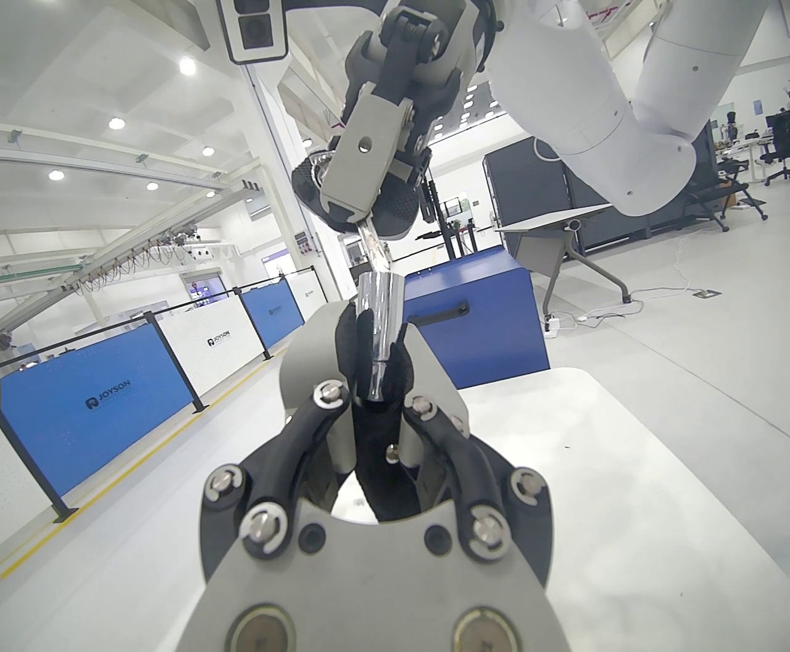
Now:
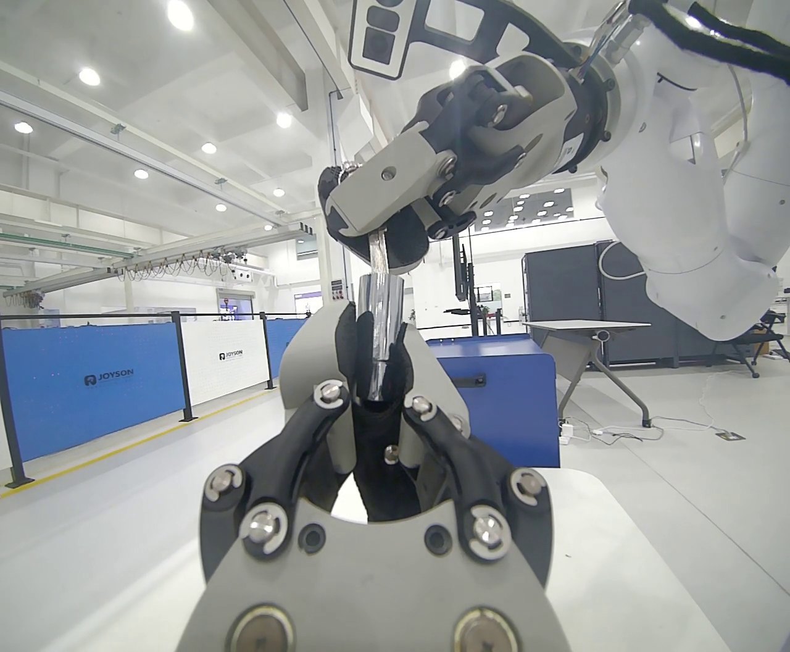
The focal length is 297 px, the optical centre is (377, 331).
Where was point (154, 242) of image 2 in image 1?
[98, 245]
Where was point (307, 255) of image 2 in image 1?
[260, 214]
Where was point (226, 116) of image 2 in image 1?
[123, 82]
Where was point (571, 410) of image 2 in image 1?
[555, 304]
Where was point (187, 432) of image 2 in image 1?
[204, 421]
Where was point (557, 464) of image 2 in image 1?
[546, 366]
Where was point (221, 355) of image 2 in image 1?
[209, 342]
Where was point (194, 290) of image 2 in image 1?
[158, 282]
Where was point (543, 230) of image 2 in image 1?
[498, 123]
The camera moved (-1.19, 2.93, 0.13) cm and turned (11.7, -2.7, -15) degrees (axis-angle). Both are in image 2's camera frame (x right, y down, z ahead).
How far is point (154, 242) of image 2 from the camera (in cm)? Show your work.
Same point in image 1: (98, 245)
Lens distortion: too large to triangulate
Estimated depth ≈ 561.7 cm
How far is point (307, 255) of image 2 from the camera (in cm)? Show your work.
Same point in image 1: (260, 214)
Lens distortion: small
Corrected for the turn = (260, 214) rotated by (-11.7, 2.7, 15) degrees = (306, 258)
Parallax in y = 258 - 255 = 3 px, too small to triangulate
Estimated depth ≈ 641.0 cm
